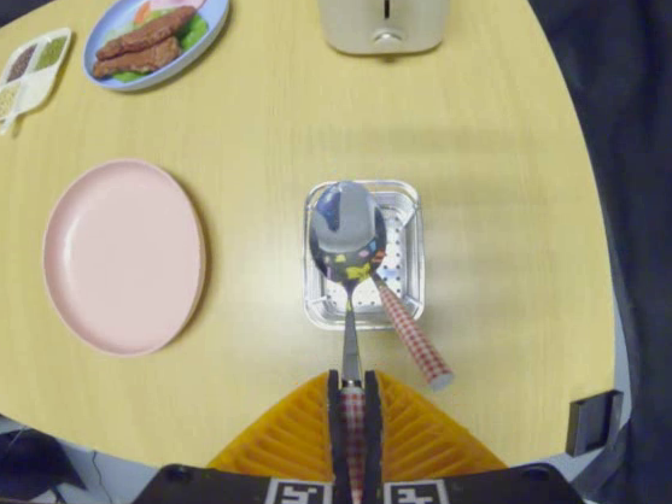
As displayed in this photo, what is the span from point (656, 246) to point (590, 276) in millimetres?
670

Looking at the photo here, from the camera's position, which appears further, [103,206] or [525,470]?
[103,206]

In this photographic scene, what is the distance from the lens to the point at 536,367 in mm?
315

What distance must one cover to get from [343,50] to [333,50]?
21 millimetres

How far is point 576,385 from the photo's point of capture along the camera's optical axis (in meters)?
0.306

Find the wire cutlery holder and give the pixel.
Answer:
[407, 250]

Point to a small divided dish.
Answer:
[28, 71]

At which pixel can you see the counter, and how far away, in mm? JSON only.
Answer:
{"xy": [259, 68], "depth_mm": 364}

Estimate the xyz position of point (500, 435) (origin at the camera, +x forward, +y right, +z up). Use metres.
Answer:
(0.310, 0.151, -0.209)

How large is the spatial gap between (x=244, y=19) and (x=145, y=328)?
0.405 metres

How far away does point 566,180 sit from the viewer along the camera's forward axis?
1.080 feet

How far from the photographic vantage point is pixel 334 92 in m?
0.356

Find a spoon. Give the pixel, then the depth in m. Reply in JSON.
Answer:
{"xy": [346, 232], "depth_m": 0.173}

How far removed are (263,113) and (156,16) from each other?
23.5cm

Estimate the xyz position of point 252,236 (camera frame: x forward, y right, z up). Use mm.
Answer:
(353, -77, 15)

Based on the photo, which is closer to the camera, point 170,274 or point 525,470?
point 525,470

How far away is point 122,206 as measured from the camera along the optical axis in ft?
1.175

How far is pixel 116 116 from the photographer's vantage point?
1.225ft

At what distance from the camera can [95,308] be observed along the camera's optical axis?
0.351m

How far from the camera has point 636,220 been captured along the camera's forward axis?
77.6cm

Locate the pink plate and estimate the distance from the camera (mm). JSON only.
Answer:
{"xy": [123, 256], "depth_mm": 356}

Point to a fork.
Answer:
(410, 340)

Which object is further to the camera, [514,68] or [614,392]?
[514,68]
